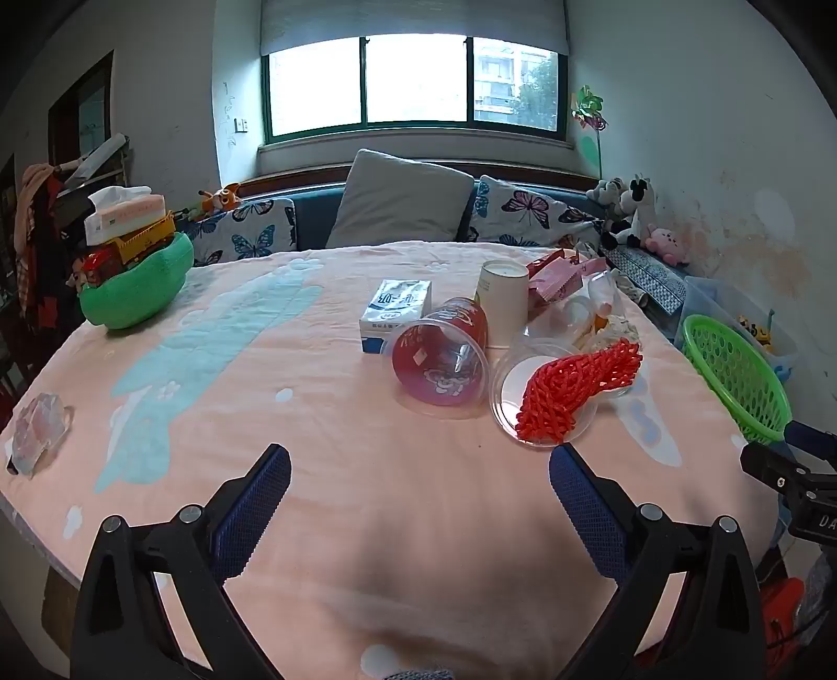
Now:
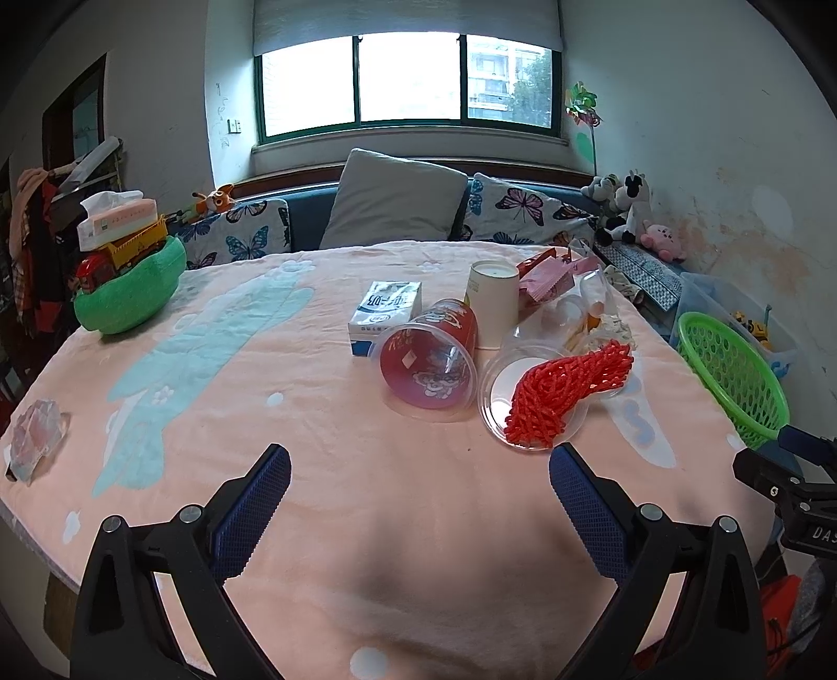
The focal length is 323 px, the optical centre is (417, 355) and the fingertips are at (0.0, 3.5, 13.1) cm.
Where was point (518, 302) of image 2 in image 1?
[527, 302]
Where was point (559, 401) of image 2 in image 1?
[570, 398]
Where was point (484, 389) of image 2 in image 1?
[495, 386]
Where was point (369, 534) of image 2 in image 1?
[376, 530]
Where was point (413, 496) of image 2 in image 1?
[421, 493]
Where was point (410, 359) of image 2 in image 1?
[421, 356]
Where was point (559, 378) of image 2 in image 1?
[570, 375]
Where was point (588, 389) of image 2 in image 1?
[598, 386]
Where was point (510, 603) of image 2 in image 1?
[519, 599]
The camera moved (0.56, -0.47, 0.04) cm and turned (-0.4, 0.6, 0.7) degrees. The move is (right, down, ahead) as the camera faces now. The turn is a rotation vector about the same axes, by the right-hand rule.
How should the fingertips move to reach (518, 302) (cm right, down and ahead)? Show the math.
Same point in image 1: (527, 302)
Lens distortion: small
Without the rotation = (527, 302) rotated by (0.4, -0.6, -0.7) degrees = (523, 299)
Shift in x = 523 - 518 = 5 px, too small to triangulate
Depth: about 33.6 cm
Right of the camera: about 11.0 cm
Down from the camera: about -5.8 cm
Offset = (right, down, depth) - fingertips = (11.0, -5.8, 33.6) - (0.0, 3.5, 13.1) = (11.0, -9.3, 20.5) cm
Between the fingers? no
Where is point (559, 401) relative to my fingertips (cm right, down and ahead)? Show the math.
Same point in image 1: (570, 398)
Lens distortion: small
Without the rotation = (570, 398) rotated by (0.4, -0.6, -0.7) degrees = (566, 394)
Shift in x = 566 - 559 = 7 px, too small to triangulate
Depth: about 20.6 cm
Right of the camera: about 9.8 cm
Down from the camera: about 3.2 cm
Offset = (right, down, depth) - fingertips = (9.8, 3.2, 20.6) - (0.0, 3.5, 13.1) = (9.8, -0.3, 7.5) cm
Between the fingers? no
